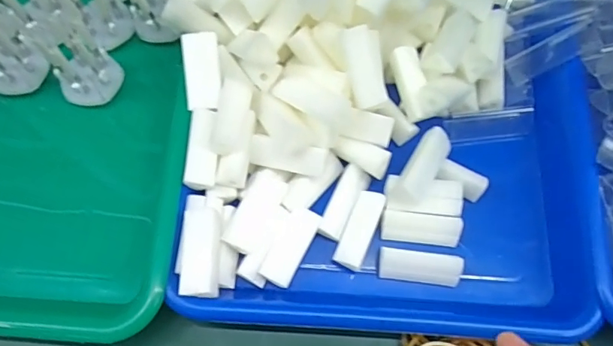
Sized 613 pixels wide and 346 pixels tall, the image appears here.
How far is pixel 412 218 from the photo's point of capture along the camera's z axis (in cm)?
28.6

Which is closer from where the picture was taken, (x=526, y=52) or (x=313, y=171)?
(x=313, y=171)

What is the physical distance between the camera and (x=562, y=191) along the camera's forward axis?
29.4 cm

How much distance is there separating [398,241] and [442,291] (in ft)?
0.12

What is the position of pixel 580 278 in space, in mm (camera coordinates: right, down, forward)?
(154, 59, 269)

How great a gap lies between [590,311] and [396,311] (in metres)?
0.10

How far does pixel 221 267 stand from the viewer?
0.866ft

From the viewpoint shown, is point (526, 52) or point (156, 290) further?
point (526, 52)

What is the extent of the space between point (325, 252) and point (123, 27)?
0.21 metres

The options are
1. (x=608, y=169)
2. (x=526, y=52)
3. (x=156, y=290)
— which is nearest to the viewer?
(x=156, y=290)

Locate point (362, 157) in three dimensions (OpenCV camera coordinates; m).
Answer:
(0.034, -0.009, 0.287)

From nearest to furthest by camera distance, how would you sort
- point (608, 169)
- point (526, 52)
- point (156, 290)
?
point (156, 290) → point (608, 169) → point (526, 52)

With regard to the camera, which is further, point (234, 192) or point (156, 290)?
point (234, 192)

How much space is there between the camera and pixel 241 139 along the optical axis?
10.84 inches

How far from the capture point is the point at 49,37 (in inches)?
12.59

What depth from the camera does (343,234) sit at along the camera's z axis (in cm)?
28.1

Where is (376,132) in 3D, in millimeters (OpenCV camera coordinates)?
(43, -24, 291)

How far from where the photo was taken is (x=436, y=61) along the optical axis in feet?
0.95

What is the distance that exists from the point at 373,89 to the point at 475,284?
0.13 meters

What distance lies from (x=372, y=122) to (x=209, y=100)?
3.89 inches

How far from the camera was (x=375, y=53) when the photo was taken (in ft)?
0.92

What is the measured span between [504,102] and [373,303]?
0.525ft

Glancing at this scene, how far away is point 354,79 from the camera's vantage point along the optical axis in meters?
0.28
